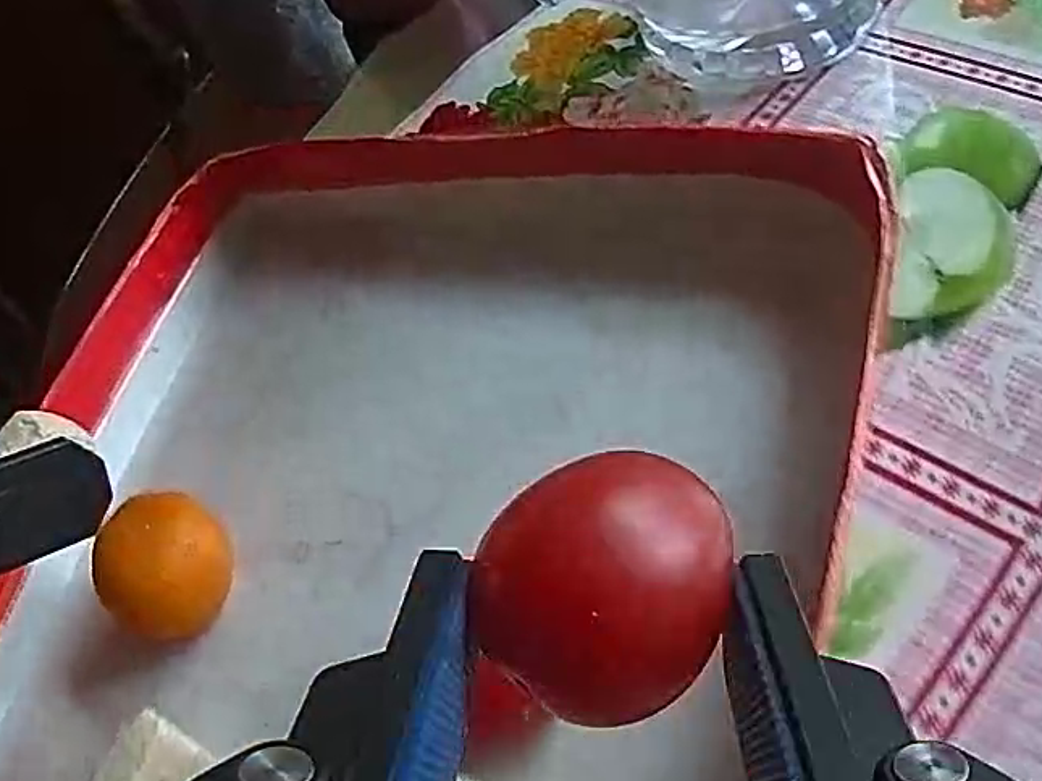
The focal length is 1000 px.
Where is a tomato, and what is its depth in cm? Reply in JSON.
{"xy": [598, 579], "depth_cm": 10.8}
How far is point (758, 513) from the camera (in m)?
0.197
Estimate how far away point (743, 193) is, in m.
0.238
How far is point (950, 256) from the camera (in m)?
0.227
